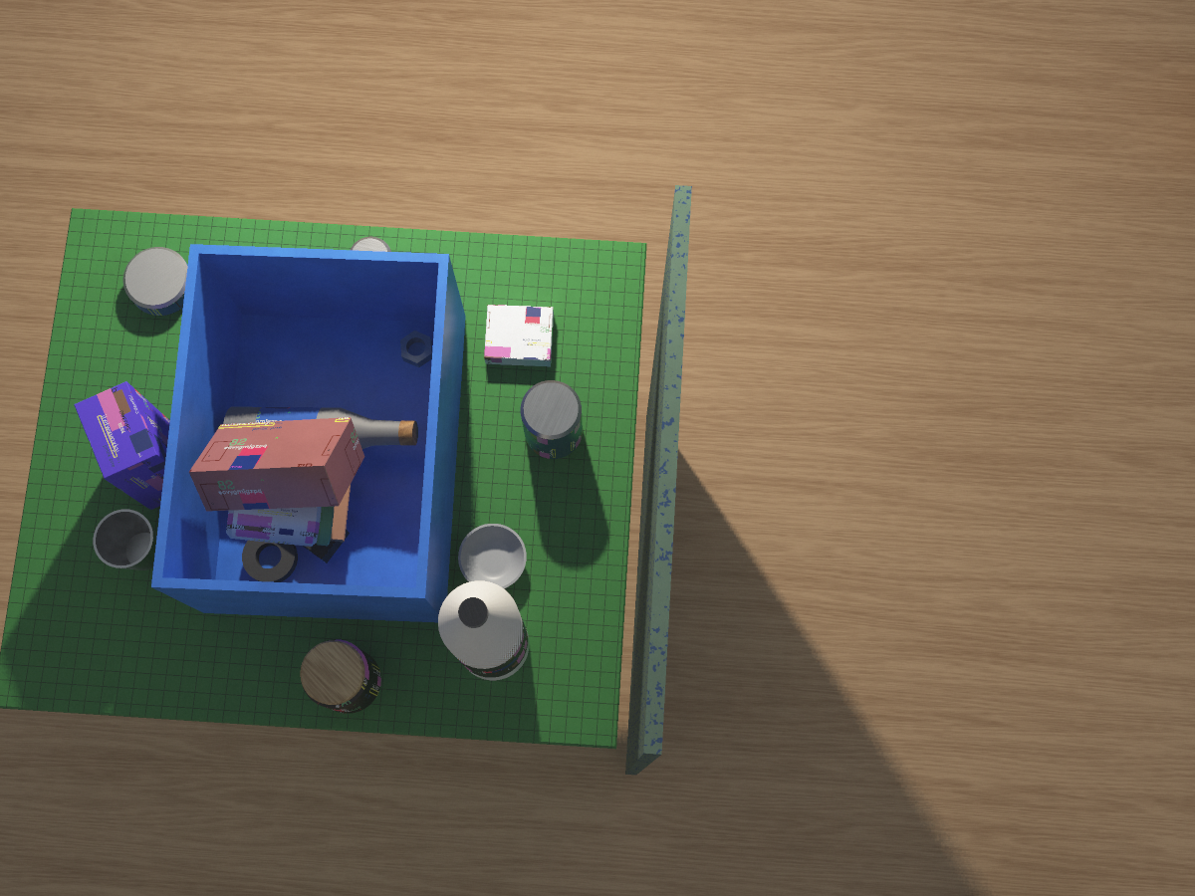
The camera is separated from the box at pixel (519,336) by 1.87 m.
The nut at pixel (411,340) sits 1.88 m from the camera.
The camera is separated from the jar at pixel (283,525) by 1.71 m.
